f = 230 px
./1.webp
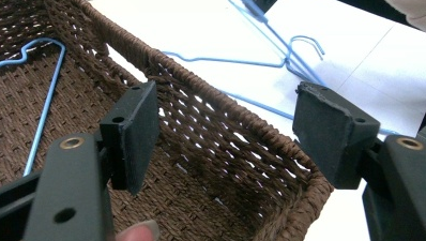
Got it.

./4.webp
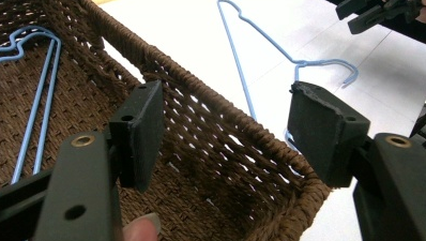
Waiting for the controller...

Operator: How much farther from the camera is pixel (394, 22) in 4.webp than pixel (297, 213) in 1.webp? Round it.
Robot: 0.41 meters
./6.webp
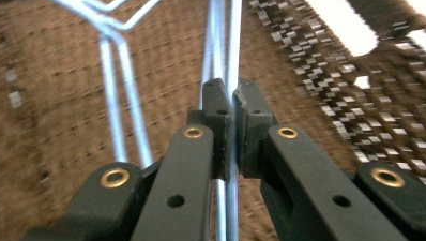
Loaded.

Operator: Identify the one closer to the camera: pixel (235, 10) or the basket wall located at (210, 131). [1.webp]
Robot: The basket wall located at (210, 131)
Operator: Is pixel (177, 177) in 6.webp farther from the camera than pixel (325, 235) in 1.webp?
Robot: Nope
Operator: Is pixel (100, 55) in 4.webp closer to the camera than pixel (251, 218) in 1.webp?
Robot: Nope
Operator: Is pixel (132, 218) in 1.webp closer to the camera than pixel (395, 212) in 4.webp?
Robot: Nope
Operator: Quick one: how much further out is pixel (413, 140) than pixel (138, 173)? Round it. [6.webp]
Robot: 0.11 meters
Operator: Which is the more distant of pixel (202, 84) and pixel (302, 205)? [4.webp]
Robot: Pixel (202, 84)
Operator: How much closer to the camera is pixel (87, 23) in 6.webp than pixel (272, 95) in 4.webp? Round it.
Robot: 0.10 meters
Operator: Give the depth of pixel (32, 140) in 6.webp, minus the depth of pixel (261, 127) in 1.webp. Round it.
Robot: 0.04 meters
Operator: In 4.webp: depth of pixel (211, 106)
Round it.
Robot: 0.15 meters
